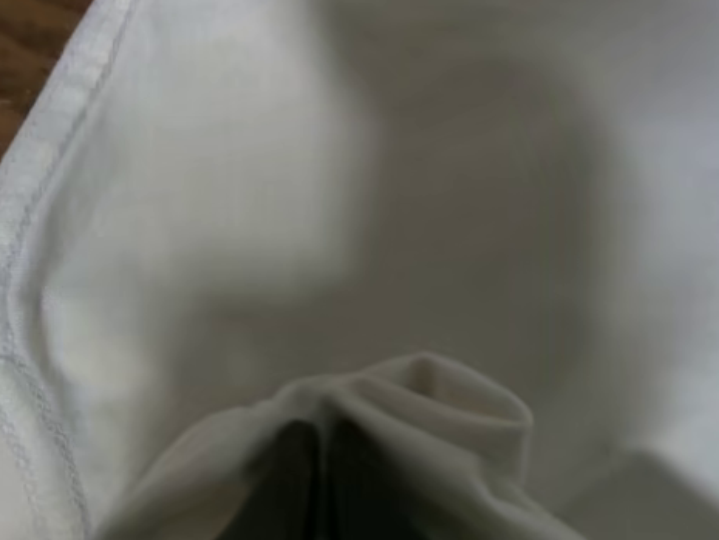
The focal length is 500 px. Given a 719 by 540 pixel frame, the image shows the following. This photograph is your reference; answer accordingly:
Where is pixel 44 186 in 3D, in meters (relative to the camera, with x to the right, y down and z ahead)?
(-0.063, -0.017, 0.095)

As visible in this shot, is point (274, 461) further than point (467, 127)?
No

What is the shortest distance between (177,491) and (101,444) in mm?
18

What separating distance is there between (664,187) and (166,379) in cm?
10.6

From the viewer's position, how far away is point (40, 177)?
95 mm

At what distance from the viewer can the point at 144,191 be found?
0.098 m

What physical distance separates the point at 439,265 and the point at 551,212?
2.5 centimetres

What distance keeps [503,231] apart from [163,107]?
7.3cm

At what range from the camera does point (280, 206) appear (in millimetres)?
100

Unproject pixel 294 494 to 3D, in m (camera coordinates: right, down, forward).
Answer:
(-0.009, 0.029, 0.065)

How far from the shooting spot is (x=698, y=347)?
10.4cm

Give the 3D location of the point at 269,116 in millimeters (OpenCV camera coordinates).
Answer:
(-18, -31, 100)

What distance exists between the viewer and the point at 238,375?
9.9 cm

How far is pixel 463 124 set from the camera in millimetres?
103

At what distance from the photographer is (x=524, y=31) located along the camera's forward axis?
10.3 cm

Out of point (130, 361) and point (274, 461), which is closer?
point (274, 461)

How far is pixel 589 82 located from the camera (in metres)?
0.104

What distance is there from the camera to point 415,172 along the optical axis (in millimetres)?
102

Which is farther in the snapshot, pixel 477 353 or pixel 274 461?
pixel 477 353

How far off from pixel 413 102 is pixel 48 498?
10.7 cm

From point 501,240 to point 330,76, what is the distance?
47 mm
